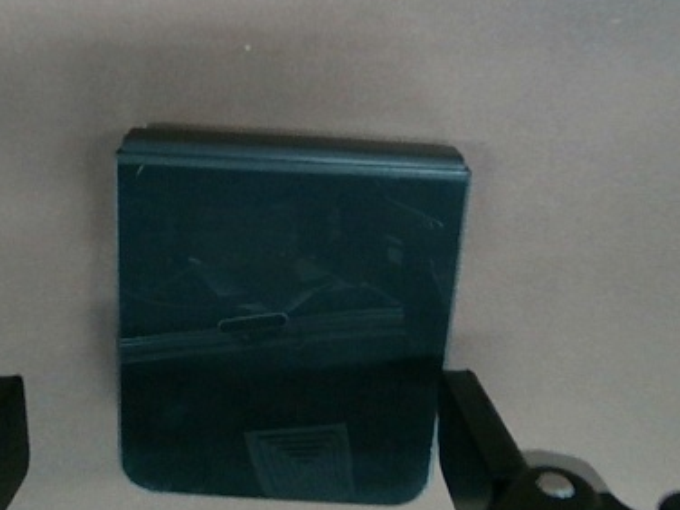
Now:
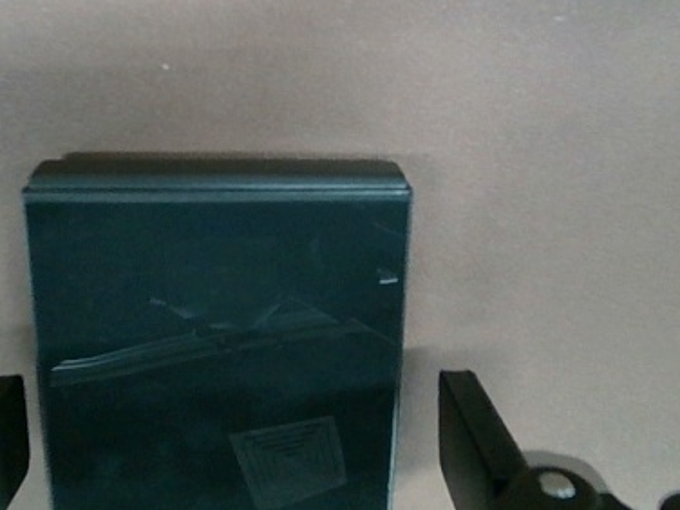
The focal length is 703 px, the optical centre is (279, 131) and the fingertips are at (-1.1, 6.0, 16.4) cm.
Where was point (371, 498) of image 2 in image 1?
[413, 459]
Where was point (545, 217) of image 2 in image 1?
[591, 208]
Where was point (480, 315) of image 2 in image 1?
[524, 297]
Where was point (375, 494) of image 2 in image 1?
[417, 455]
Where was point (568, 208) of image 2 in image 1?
[615, 200]
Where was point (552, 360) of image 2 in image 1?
[591, 345]
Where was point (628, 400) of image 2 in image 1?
[662, 389]
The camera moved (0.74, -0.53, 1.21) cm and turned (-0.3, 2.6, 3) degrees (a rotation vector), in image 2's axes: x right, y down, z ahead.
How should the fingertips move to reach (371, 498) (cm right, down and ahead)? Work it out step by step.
Same point in image 1: (413, 459)
Lens distortion: small
Corrected for the turn = (413, 459) rotated by (0.3, -2.6, -3) degrees = (397, 445)
Disparity in y = 445 − 498 = -53 px
Pixels from centre = 445 − 131 = 314 px
Depth = (focal length × move down − pixels from centre × move ahead) ÷ disparity = (703 × (-0.53) − 314 × 1.21) ÷ (-53) = (-372.59 − 379.94) ÷ (-53) = -752.53 ÷ (-53) = 14.2 cm
Right of the camera = (x − centre x) × depth ÷ focal length = (371 − 279) × 14.2 ÷ 703 = 1.9 cm
Down from the camera = (y − centre y) × depth ÷ focal length = (498 − 131) × 14.2 ÷ 703 = 7.4 cm
Offset = (right, down, depth) − fingertips = (1.9, 7.4, 14.2) − (-1.1, 6.0, 16.4) = (3.0, 1.4, -2.2) cm
Would closing now pinch that exact spot? maybe
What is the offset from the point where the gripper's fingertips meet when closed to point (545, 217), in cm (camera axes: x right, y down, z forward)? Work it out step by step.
Same point in image 1: (591, 208)
Lens distortion: small
Corrected for the turn = (591, 208) rotated by (0.3, -2.6, -3) degrees = (557, 188)
Disparity in y = 188 − 217 = -29 px
Pixels from centre = 188 − 131 = 57 px
Depth = (focal length × move down − pixels from centre × move ahead) ÷ disparity = (703 × (-0.53) − 57 × 1.21) ÷ (-29) = (-372.59 − 68.97) ÷ (-29) = -441.56 ÷ (-29) = 15.2 cm
Right of the camera = (x − centre x) × depth ÷ focal length = (545 − 279) × 15.2 ÷ 703 = 5.8 cm
Down from the camera = (y − centre y) × depth ÷ focal length = (217 − 131) × 15.2 ÷ 703 = 1.9 cm
Offset = (right, down, depth) − fingertips = (5.8, 1.9, 15.2) − (-1.1, 6.0, 16.4) = (6.9, -4.1, -1.2) cm
Would closing now pinch that exact spot? no
